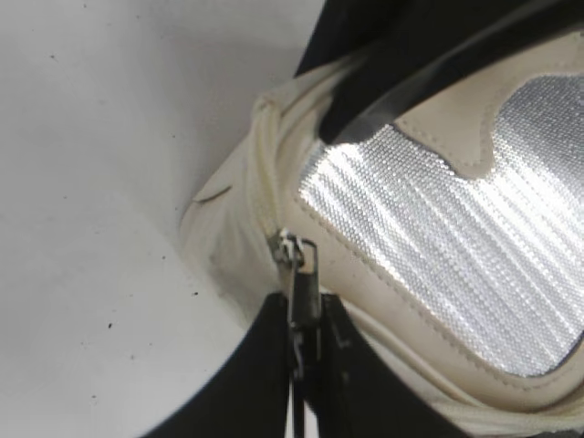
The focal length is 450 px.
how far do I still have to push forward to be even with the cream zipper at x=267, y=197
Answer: That'd be 0.2 inches.
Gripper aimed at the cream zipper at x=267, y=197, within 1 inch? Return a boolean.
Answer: false
